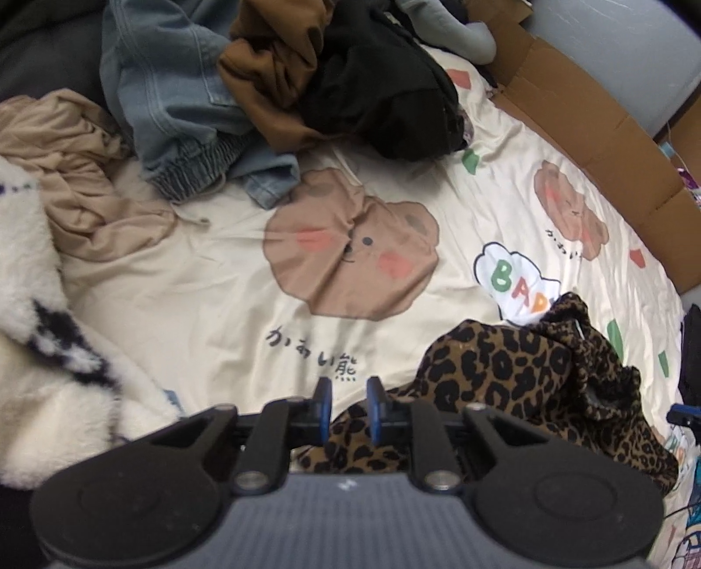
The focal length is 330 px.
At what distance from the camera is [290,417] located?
0.09 meters

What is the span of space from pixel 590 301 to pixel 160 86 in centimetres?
61.9

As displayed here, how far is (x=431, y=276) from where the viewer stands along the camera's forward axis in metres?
0.34

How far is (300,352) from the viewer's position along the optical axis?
0.28 m

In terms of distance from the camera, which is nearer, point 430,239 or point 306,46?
point 306,46

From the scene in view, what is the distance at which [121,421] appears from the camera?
0.551 feet

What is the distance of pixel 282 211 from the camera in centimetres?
32.6

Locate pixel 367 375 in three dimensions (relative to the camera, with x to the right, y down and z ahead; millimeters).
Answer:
(18, 64, 285)

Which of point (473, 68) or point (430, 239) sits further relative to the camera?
point (473, 68)

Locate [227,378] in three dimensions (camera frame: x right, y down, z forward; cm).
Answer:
(-9.8, 6.0, 24.8)

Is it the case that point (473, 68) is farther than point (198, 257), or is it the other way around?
point (473, 68)

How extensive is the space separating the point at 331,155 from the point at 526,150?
1.342 ft

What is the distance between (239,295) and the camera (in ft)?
0.91

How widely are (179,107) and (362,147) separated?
0.24 metres

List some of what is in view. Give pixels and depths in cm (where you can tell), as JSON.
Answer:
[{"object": "leopard-print garment", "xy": [504, 372]}, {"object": "brown garment", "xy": [272, 74], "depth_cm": 26.2}, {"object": "cardboard sheet", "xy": [605, 131]}, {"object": "beige garment", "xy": [83, 175], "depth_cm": 22.8}]

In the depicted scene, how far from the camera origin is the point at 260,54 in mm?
254

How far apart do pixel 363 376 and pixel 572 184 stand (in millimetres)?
593

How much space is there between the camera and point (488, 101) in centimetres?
53.9
